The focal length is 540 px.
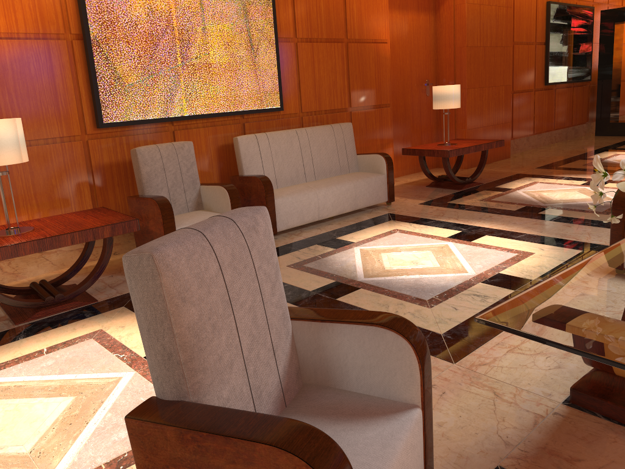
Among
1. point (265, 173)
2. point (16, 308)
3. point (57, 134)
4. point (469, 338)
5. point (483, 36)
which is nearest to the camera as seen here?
point (469, 338)

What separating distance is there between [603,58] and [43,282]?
11136 mm

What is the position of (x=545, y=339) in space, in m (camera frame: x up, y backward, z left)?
(-0.40, -1.71, -0.74)

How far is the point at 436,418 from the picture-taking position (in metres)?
2.16

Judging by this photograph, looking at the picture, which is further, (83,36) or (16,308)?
(83,36)

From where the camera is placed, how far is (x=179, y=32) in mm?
4894

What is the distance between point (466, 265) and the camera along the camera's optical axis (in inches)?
155

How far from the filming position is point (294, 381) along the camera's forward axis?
1723 millimetres

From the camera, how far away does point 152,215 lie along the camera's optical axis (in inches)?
164

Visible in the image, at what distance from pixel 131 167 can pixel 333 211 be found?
197 cm

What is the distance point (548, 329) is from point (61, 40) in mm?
4120

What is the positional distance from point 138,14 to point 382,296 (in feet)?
10.4

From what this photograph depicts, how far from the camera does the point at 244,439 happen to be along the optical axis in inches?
45.2

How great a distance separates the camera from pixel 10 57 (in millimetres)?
4055

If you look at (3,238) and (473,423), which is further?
(3,238)

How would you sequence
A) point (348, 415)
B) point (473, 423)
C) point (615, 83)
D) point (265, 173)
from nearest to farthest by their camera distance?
1. point (348, 415)
2. point (473, 423)
3. point (265, 173)
4. point (615, 83)

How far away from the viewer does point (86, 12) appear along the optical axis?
14.2 ft

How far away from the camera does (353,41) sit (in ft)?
21.3

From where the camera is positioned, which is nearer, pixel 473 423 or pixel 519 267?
pixel 473 423

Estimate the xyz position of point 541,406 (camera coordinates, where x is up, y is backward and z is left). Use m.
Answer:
(-0.78, -2.19, -0.93)

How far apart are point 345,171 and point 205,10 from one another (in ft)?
7.30

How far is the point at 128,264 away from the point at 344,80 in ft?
17.9

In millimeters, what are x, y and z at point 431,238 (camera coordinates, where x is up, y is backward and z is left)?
(-222, -4688, -1029)
